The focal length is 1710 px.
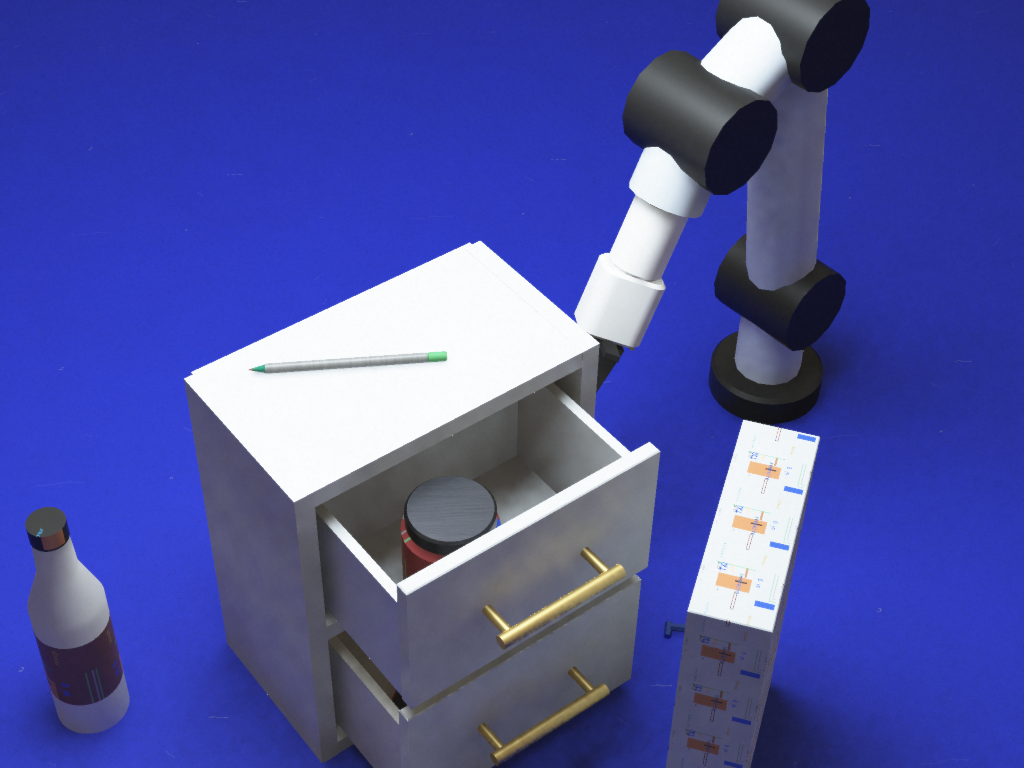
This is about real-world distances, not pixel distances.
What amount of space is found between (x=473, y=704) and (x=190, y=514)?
0.416m

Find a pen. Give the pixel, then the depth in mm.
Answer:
(351, 362), 1270 mm

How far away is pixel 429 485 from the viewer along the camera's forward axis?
1.249 m

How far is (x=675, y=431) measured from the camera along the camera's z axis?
168.0 cm

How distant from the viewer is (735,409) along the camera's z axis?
1.686 metres

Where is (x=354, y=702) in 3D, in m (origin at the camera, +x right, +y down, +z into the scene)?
(-0.124, 0.251, 1.346)

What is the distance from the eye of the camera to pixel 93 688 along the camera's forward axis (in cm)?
137.8

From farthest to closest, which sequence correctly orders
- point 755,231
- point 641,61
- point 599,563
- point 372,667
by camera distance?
point 641,61, point 755,231, point 372,667, point 599,563

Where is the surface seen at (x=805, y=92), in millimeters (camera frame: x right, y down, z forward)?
(243, -241, 1414)

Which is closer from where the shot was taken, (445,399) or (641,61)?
(445,399)

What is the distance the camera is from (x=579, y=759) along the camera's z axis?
140.6 cm

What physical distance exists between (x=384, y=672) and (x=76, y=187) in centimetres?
90.9

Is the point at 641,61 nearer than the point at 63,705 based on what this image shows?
No

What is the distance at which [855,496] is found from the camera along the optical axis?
1.621 metres

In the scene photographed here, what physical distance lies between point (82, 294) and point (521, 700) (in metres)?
0.743

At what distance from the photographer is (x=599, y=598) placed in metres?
1.337

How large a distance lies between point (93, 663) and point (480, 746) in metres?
0.315

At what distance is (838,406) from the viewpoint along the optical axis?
1.708 metres
